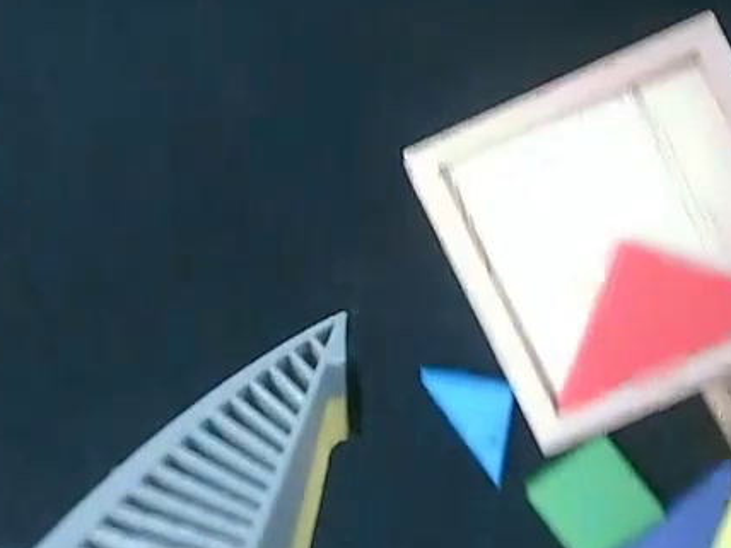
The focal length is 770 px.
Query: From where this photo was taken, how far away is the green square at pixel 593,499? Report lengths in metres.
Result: About 0.279 metres
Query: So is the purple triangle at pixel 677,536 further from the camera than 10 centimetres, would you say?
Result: Yes
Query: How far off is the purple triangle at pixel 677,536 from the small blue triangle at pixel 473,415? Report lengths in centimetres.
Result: About 8.2 centimetres
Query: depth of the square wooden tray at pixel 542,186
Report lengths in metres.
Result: About 0.279 metres
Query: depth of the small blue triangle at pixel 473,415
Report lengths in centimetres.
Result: About 28.5 centimetres
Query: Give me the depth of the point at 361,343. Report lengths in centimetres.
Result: About 29.3 centimetres
